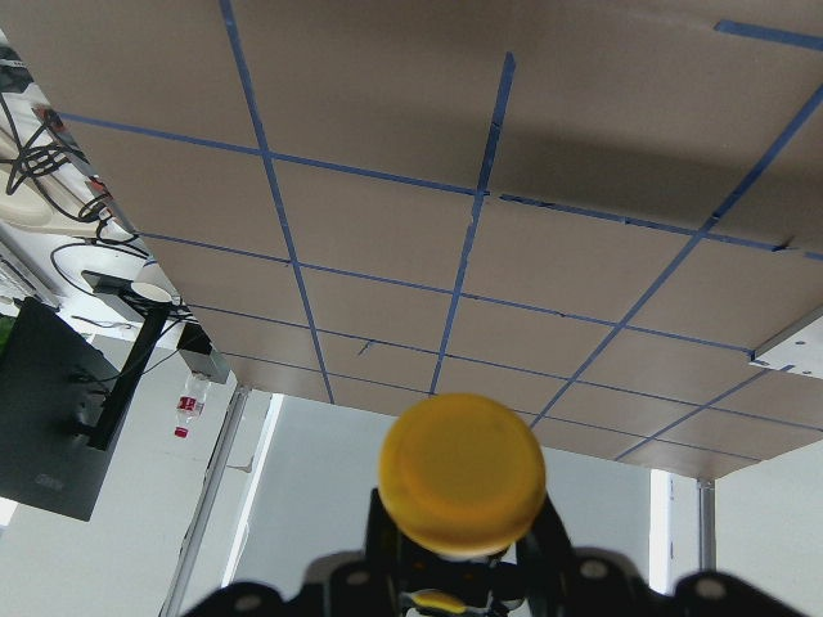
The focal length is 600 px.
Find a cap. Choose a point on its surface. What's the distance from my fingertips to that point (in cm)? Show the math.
Where the fingertips would meet: at (458, 523), depth: about 16.0 cm
Cap: at (461, 489), depth: about 13.4 cm
Forward = object depth - fingertip depth = 13.4 - 16.0 = -2.6 cm
Right of the fingertips: about -0.1 cm
Down from the fingertips: about -1.7 cm
Distance = sqrt(forward^2 + right^2 + down^2) = sqrt((-2.6)^2 + (-0.1)^2 + (-1.7)^2) = 3.1 cm
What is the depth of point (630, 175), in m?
0.583
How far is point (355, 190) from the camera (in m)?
0.687
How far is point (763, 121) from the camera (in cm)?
49.6
